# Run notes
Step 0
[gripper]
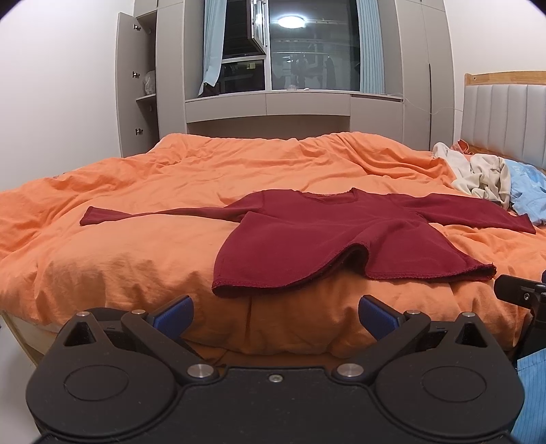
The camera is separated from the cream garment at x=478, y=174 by seventy-one centimetres.
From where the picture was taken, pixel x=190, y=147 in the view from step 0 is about one hundred thirty-seven centimetres away.
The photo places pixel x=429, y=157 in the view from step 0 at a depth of ninety-five centimetres.
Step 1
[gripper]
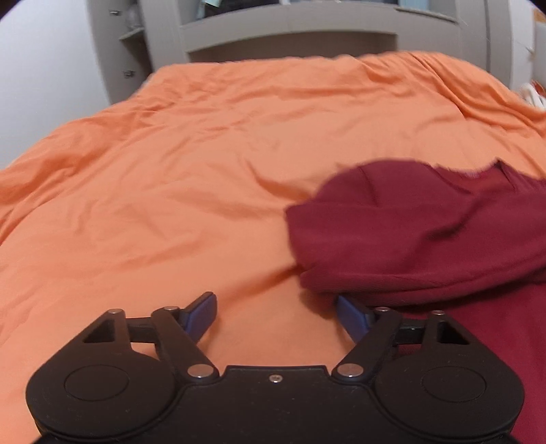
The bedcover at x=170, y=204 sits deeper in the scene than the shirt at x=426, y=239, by twelve centimetres.
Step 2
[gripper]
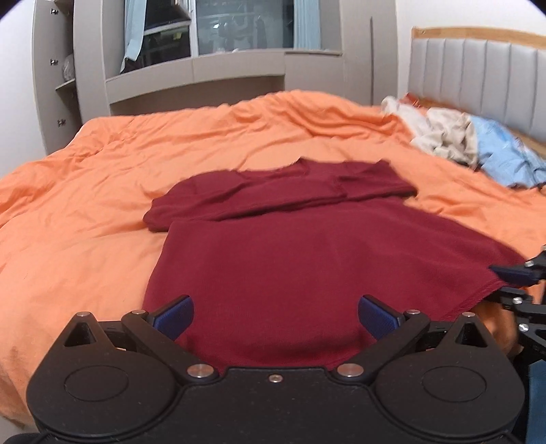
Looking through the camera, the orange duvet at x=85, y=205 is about forty-nine centimetres away.
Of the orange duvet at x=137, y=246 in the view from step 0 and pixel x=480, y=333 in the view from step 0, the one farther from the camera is the orange duvet at x=137, y=246 in the view from step 0.
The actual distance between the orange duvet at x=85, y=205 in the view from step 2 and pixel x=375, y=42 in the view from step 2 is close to two hundred twenty-three centimetres.
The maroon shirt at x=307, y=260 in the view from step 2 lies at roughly twenty-four centimetres from the camera.
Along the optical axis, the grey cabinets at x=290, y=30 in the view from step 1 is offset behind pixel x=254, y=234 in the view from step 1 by ninety-two centimetres.
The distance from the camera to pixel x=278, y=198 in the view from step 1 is thirty centimetres.
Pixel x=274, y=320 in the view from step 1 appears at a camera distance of seventeen centimetres.
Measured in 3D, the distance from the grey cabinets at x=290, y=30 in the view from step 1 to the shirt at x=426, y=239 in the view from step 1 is one hundred fifty-nine centimetres.
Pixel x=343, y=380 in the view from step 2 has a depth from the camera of six centimetres.
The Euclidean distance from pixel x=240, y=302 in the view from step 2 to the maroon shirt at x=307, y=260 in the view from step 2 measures eight centimetres.
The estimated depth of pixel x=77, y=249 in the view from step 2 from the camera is twenty-four centimetres.
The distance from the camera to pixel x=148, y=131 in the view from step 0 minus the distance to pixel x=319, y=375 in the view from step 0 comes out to two hundred nine centimetres.
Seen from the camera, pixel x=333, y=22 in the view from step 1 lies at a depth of one hundred ten centimetres.
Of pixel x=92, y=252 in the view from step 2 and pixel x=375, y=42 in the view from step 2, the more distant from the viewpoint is pixel x=375, y=42 in the view from step 2.
